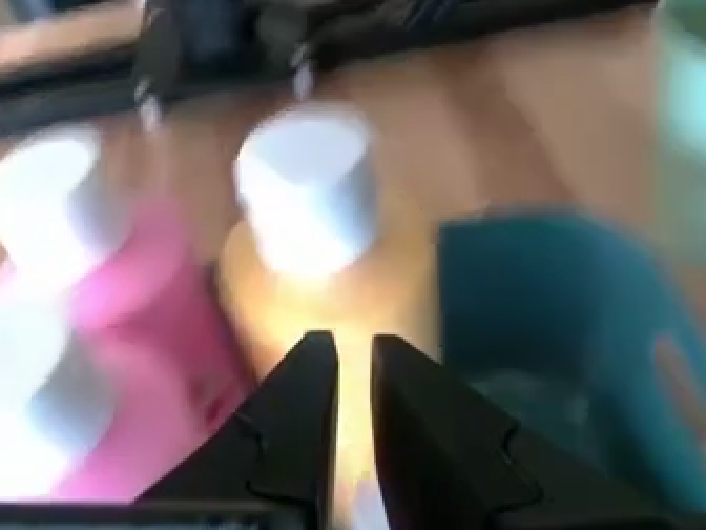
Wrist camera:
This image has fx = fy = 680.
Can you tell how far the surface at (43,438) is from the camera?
Roughly 10.7 centimeters from the viewpoint.

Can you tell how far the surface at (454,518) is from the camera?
Roughly 6.8 centimeters from the viewpoint.

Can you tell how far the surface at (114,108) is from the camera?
Roughly 46.5 centimeters from the viewpoint.

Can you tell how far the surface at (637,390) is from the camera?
Roughly 22.8 centimeters from the viewpoint.

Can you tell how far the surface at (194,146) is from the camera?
Roughly 42.9 centimeters from the viewpoint.

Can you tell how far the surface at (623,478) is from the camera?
Roughly 24.3 centimeters from the viewpoint.

